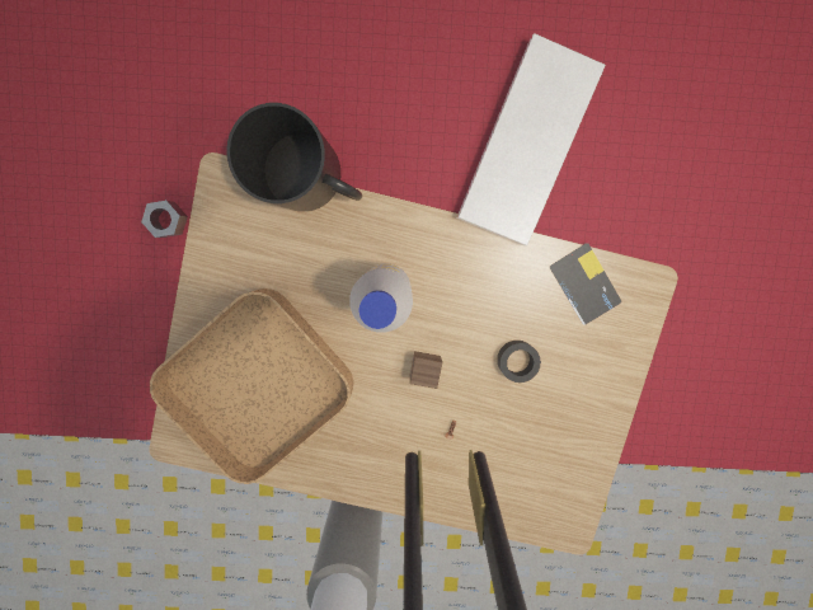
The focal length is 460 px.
From where the picture was taken, the roll of tape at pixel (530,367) is about 21.7 inches away.
The horizontal offset in the image from the tool tip to the bolt is 1.6 inches to the right.
The forward distance from the fingertips along the approach axis to the block at pixel (426,370) is 14.3 inches.
Along the gripper's pointing direction, the box at pixel (530,140) lies ahead of the fingertips by 16.3 inches.
In the wrist camera view, aligning the jaws with the box at pixel (530,140) takes a move of 4.9 inches to the right and 4.9 inches up.
The gap between the jaw tips and the bottle is about 9.0 inches.
The fingertips would come level with the bolt after a forward move of 14.8 inches.
Projected onto the approach axis, the distance from the fingertips to pixel (263,309) comes to 15.8 inches.
